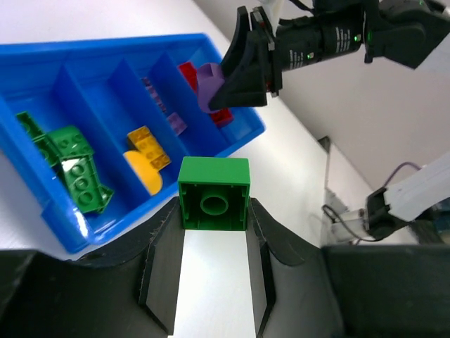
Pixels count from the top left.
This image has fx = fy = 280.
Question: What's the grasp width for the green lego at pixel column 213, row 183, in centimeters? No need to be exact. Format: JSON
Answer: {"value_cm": 3}

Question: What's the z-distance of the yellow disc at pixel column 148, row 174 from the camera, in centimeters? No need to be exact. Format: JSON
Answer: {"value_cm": 35}

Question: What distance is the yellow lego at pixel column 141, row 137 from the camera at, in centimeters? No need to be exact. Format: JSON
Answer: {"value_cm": 38}

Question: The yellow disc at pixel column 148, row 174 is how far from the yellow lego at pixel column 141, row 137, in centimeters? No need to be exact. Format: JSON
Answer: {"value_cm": 6}

